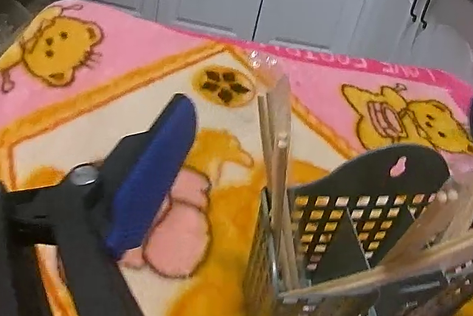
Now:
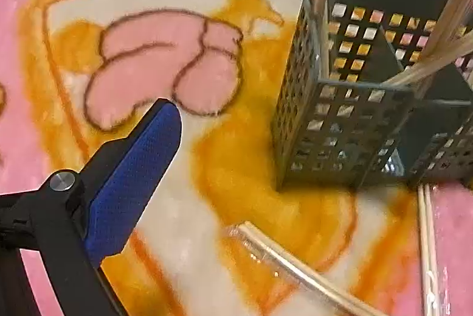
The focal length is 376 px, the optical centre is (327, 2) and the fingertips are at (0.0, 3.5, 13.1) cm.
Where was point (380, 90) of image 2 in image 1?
[344, 295]
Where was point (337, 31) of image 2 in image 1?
[301, 217]
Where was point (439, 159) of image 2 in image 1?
[413, 314]
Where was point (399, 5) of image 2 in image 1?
[366, 189]
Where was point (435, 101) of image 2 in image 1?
[402, 289]
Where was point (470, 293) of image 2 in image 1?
out of view
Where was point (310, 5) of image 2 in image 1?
[268, 213]
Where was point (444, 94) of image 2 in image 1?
[412, 282]
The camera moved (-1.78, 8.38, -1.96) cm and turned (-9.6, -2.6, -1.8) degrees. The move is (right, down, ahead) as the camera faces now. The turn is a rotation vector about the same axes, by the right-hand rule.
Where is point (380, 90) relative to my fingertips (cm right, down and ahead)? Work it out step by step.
Same point in image 1: (344, 295)
Lens distortion: too large to triangulate
Depth: about 20.4 cm
Right of the camera = (x - centre x) * depth / focal length = (380 - 327) * 20.4 / 376 = 2.9 cm
Down from the camera = (y - centre y) * depth / focal length = (90 - 2) * 20.4 / 376 = 4.8 cm
From the fingertips = (right, down, depth) - fingertips = (2.9, 4.8, 20.4) - (0.0, 3.5, 13.1) = (2.9, 1.3, 7.3) cm
Between the fingers? no
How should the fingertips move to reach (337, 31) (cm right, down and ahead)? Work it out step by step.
Same point in image 1: (301, 217)
Lens distortion: too large to triangulate
Depth: about 26.4 cm
Right of the camera = (x - centre x) * depth / focal length = (337 - 327) * 26.4 / 376 = 0.7 cm
Down from the camera = (y - centre y) * depth / focal length = (31 - 2) * 26.4 / 376 = 2.0 cm
From the fingertips = (right, down, depth) - fingertips = (0.7, 2.0, 26.4) - (0.0, 3.5, 13.1) = (0.7, -1.5, 13.3) cm
Between the fingers? no
